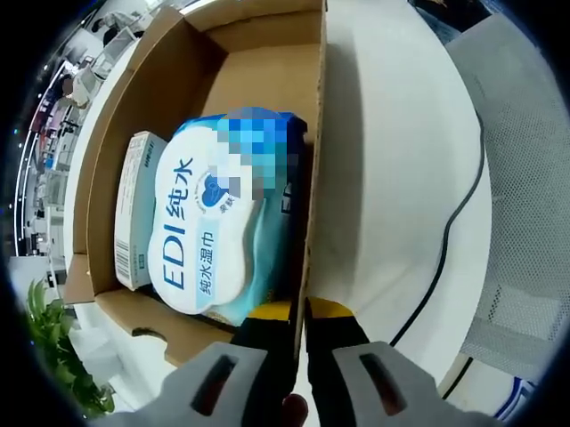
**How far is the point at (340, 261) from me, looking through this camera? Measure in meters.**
0.132 m.

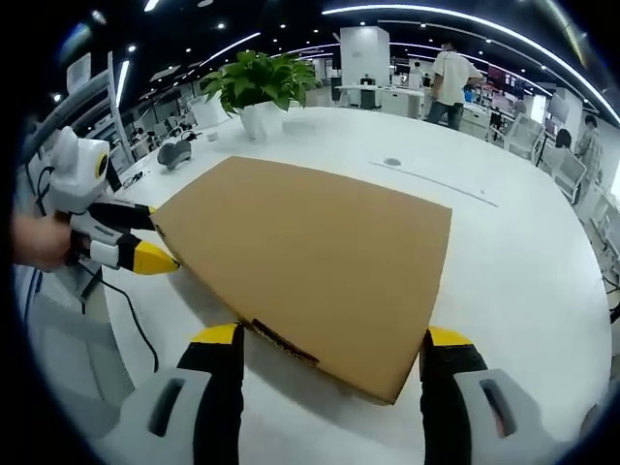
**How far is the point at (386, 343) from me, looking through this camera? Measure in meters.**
0.082 m.

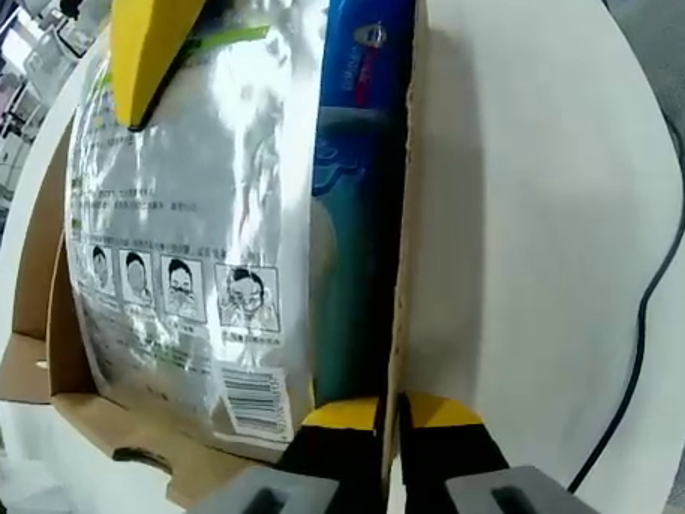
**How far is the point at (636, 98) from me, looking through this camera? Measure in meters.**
0.129 m.

